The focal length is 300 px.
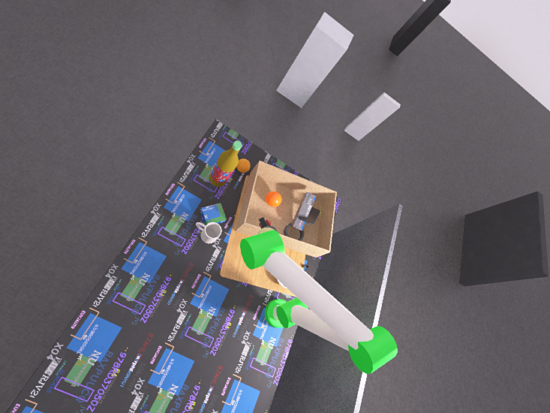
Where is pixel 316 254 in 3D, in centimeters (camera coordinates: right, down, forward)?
(18.8, 22.0, 137.8)

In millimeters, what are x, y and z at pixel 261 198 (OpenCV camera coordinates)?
(-61, -36, 1398)

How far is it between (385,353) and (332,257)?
102.0 cm

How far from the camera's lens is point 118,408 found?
949mm

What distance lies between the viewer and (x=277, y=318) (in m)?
1.183

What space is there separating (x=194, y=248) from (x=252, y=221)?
0.274 metres

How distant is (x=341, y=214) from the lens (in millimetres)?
2358

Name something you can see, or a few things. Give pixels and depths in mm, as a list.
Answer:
- mug [211, 230]: 1251 mm
- bottle [225, 165]: 1165 mm
- box [303, 210]: 1368 mm

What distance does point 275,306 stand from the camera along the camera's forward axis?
122.1 cm

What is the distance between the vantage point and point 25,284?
1.451 m

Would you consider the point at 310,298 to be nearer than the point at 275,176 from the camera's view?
Yes

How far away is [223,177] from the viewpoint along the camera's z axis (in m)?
1.250

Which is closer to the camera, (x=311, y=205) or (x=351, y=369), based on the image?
(x=351, y=369)

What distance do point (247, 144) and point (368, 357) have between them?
3.449 feet

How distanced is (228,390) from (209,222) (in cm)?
61.5

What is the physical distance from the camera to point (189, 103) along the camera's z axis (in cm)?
214.2

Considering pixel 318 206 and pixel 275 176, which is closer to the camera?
pixel 275 176

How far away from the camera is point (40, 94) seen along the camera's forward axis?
176.0 cm
